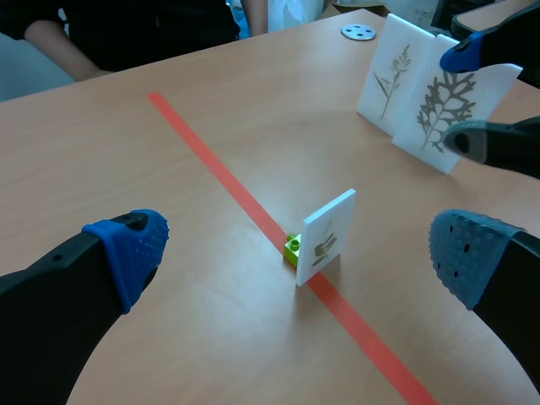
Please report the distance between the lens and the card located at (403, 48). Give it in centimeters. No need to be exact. ~41 cm.
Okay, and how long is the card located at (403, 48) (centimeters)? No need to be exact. ~14 cm.
